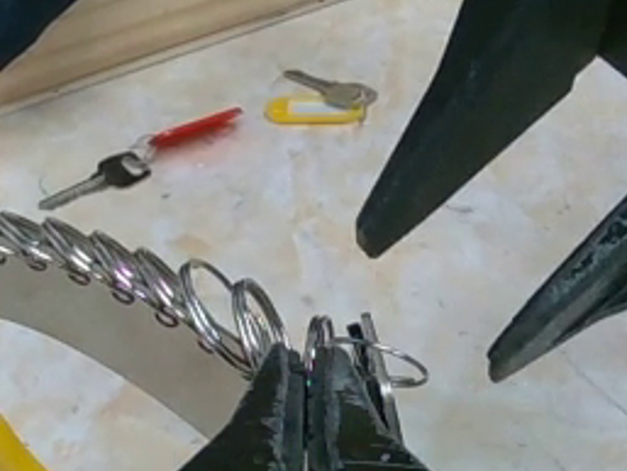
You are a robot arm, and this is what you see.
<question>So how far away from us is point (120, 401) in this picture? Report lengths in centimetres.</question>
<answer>34.2 centimetres</answer>
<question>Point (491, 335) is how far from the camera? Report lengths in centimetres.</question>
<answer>36.2 centimetres</answer>
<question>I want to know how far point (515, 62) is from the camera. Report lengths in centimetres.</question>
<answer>19.3 centimetres</answer>
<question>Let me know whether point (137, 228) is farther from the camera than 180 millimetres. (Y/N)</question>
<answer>Y</answer>
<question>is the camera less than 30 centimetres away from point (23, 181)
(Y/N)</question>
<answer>N</answer>
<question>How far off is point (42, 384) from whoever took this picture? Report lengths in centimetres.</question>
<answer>34.9 centimetres</answer>
